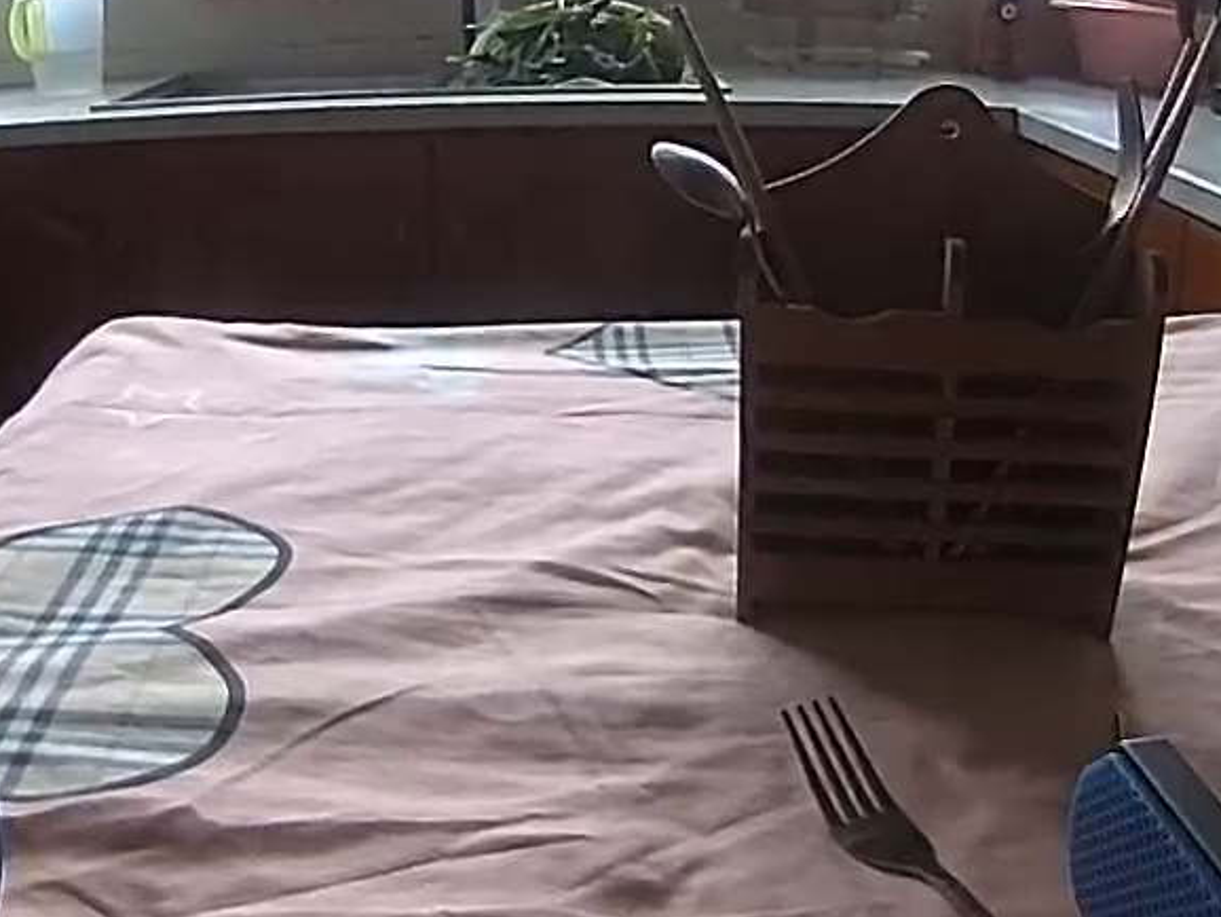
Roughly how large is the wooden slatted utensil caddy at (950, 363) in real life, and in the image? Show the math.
Physical span ≈ 19.1 cm
Opposite edges: (942, 610), (960, 88)
Span in pixels = √((960 − 942)² + (610 − 88)²) = 522 px
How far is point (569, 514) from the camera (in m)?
0.54
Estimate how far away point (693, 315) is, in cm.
158.4
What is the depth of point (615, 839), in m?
0.34
